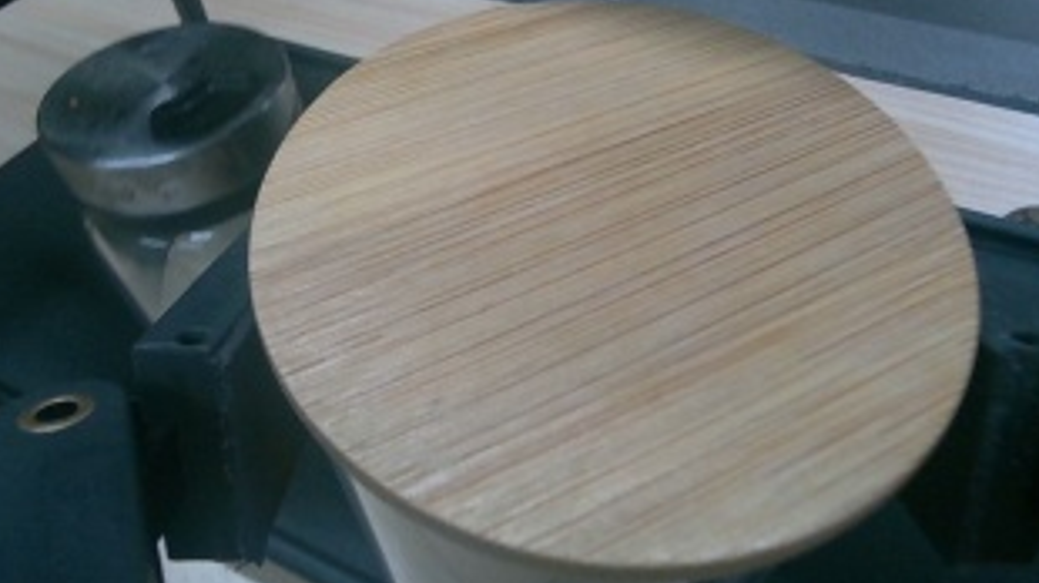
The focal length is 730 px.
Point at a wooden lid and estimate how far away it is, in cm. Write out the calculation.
Location: (611, 283)
Opposite edges: (253, 258), (978, 318)
Apparent size = √((978 − 253)² + (318 − 258)²) = 727 px
Actual size ≈ 6.6 cm
Depth = focal length × actual size / apparent size = 730 × 6.6 / 727 = 6.6 cm
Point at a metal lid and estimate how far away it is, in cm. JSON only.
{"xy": [169, 122], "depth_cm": 14.5}
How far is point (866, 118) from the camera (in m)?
0.080
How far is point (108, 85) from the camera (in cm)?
15.3
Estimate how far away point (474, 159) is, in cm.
7.6
